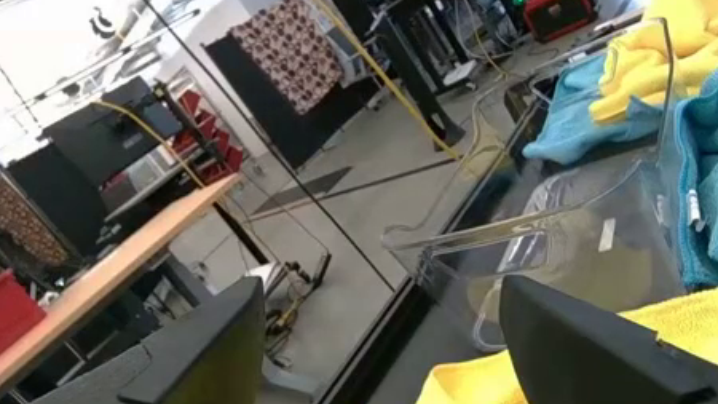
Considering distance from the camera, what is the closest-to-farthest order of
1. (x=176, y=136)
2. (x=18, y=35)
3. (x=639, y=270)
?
(x=639, y=270) < (x=176, y=136) < (x=18, y=35)

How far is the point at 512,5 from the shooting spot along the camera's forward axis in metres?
3.884

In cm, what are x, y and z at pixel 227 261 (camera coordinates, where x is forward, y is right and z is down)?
(344.4, -88.5, 39.8)

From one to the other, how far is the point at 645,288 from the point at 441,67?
3808 mm

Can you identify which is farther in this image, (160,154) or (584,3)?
(584,3)

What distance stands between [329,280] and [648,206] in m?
2.698

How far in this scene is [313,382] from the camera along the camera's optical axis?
83.45 inches

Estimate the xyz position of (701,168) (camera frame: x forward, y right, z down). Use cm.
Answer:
(30.4, 20.1, -2.0)

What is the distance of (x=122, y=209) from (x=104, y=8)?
2.370 m

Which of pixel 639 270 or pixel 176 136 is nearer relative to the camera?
pixel 639 270

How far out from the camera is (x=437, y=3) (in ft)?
12.553

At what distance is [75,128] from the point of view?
2.214 m

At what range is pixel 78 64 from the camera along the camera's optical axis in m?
3.723

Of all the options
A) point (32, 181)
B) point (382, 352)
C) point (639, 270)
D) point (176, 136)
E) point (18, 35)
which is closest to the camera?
point (639, 270)

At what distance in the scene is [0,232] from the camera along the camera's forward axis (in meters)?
2.024

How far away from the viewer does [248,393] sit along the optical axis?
8.7 centimetres

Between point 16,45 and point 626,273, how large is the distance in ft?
13.791

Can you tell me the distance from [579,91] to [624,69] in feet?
0.283

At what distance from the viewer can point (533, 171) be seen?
0.558 m

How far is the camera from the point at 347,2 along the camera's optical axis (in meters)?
3.649

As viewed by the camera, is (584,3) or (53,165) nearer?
(53,165)

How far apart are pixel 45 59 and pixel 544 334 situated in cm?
428.3

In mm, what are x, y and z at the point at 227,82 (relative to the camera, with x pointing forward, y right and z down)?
(3993, -1023, -927)
